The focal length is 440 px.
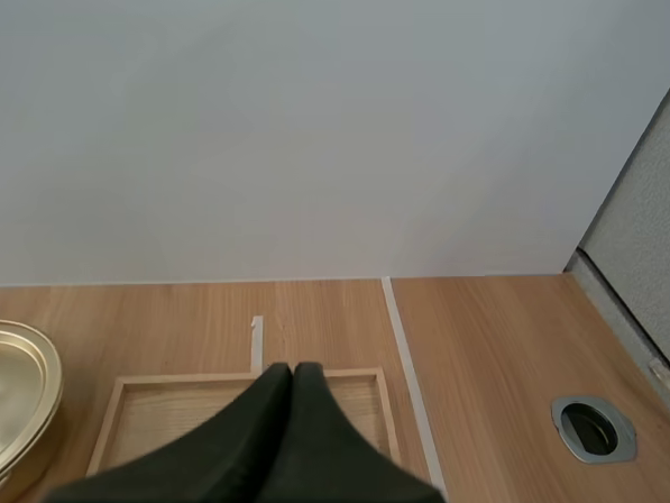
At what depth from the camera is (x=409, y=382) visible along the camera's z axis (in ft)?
1.509

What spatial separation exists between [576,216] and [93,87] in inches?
21.38

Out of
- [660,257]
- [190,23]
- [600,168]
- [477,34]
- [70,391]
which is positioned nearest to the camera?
[190,23]

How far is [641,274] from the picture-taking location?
0.490 meters

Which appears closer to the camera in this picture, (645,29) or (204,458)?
(204,458)

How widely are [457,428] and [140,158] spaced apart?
0.408m

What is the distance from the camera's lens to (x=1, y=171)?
0.422 meters

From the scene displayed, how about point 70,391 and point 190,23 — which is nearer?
point 190,23

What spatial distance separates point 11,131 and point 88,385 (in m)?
0.248

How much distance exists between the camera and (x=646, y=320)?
481 mm

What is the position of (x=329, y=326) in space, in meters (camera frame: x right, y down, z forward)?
(-0.006, 0.088, 0.511)

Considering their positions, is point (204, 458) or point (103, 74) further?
point (103, 74)

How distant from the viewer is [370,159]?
457 millimetres

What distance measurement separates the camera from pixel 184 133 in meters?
0.415

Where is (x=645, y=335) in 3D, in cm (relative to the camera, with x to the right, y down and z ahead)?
(36.0, 9.7, 49.0)

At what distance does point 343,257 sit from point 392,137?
16.8 cm

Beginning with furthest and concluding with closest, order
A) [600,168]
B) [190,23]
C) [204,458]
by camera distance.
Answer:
1. [600,168]
2. [190,23]
3. [204,458]

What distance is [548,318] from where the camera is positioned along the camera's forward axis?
53.9 centimetres

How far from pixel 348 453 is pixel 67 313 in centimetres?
53.3

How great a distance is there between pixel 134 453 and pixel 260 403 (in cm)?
36.5

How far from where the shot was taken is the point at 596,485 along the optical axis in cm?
38.9

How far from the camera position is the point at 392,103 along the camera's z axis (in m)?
0.416

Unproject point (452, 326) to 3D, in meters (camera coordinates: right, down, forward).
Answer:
(0.142, 0.090, 0.521)
